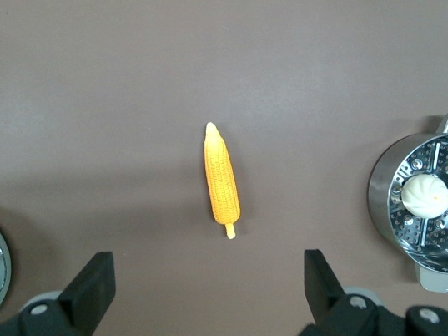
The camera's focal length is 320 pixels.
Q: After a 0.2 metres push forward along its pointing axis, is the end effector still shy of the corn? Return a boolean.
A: true
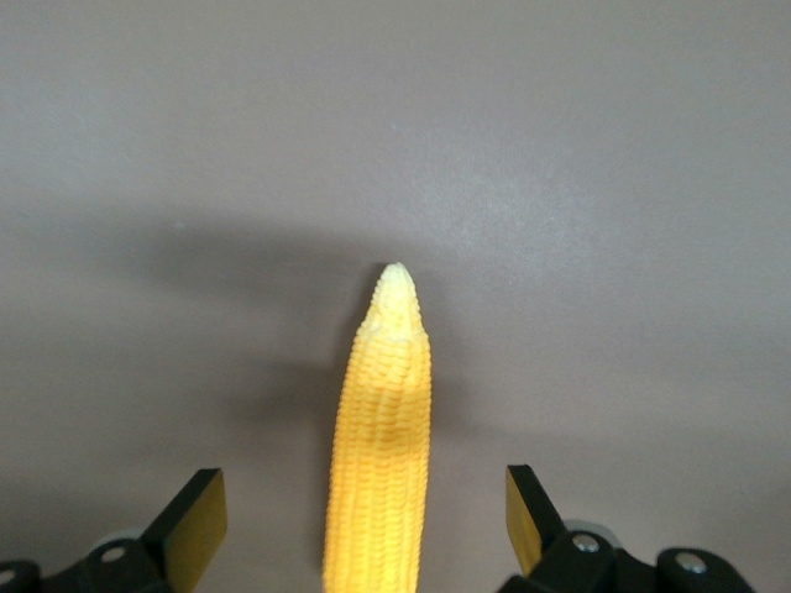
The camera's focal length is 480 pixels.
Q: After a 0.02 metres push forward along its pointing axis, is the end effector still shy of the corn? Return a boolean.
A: true
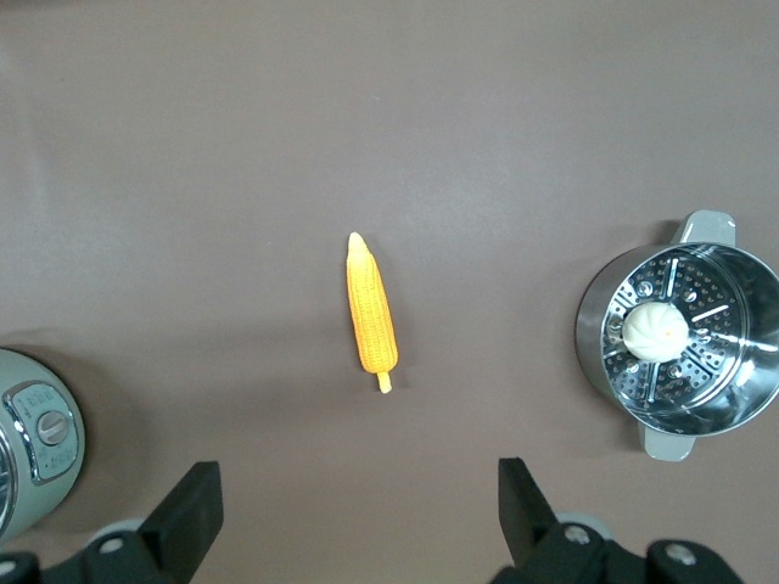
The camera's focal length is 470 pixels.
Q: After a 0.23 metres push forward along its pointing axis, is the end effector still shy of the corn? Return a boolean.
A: true
